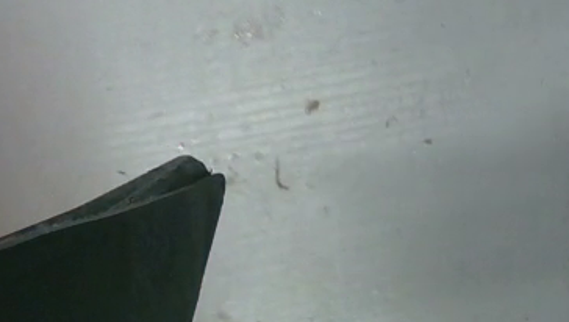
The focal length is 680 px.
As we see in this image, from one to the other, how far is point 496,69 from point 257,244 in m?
0.10

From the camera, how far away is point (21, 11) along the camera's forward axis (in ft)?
0.88

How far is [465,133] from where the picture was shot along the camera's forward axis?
23.2 centimetres

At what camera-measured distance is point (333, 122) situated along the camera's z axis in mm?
243

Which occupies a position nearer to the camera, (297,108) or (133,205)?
(133,205)

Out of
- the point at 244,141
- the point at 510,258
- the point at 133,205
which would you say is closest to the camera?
the point at 133,205

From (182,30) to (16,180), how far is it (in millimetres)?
81

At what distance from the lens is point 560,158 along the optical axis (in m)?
0.23

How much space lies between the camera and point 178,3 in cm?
25.4

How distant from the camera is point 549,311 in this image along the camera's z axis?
227 mm

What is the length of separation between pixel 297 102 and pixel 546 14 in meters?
0.09

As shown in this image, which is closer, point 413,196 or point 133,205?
point 133,205

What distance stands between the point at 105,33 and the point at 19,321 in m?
0.19

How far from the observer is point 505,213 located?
0.754 ft

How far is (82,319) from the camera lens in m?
0.10

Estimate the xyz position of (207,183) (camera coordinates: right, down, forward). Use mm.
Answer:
(-16, 5, 157)

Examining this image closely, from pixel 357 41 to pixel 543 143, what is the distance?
7.5 centimetres

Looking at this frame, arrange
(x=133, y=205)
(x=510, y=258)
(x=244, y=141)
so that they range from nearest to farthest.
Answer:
(x=133, y=205)
(x=510, y=258)
(x=244, y=141)

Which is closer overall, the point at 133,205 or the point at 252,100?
the point at 133,205

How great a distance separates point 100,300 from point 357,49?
0.504ft

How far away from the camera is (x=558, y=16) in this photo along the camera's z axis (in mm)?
223

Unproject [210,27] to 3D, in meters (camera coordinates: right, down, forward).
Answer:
(-0.026, -0.049, 0.252)

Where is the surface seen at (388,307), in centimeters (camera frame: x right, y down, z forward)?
(3.7, 5.1, 24.1)
